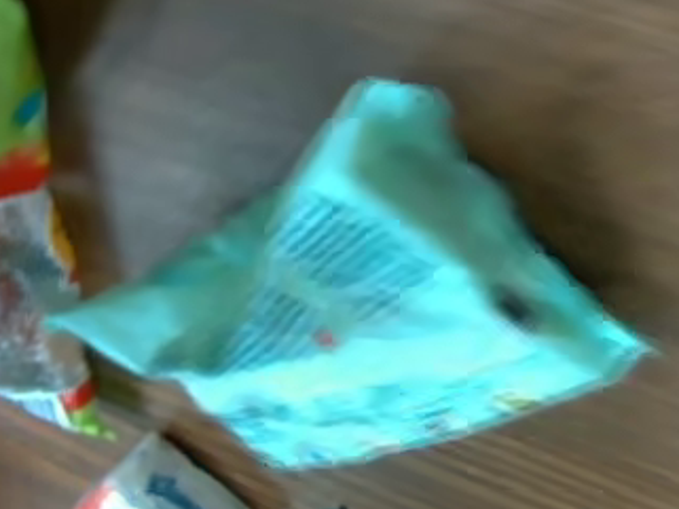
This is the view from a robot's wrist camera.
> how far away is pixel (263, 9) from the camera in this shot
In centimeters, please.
Approximately 15.2 cm.
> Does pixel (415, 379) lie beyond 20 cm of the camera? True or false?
false
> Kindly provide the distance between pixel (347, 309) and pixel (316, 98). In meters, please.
I get 0.054 m.
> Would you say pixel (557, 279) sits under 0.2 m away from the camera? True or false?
true
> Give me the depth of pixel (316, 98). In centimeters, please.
Depth: 15.6 cm.
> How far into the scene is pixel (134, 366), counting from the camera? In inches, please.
The camera is 6.8 in from pixel (134, 366).
